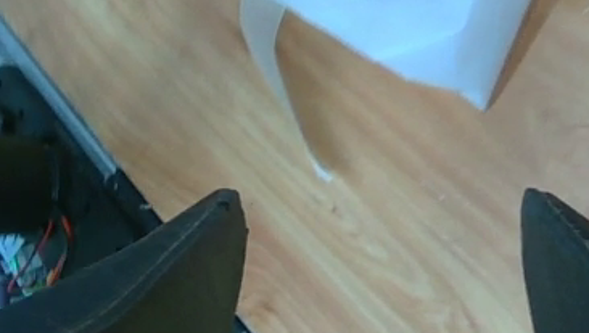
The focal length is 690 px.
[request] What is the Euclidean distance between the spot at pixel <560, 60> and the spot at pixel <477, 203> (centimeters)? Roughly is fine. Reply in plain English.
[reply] The vector from the spot at pixel <560, 60> to the spot at pixel <477, 203> has a length of 6 centimeters.
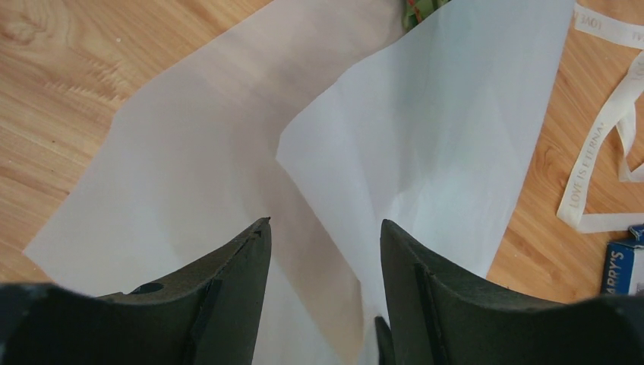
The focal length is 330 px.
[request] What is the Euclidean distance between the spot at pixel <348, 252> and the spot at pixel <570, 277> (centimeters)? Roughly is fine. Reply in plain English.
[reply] The vector from the spot at pixel <348, 252> to the spot at pixel <570, 277> has a length of 33 centimeters.
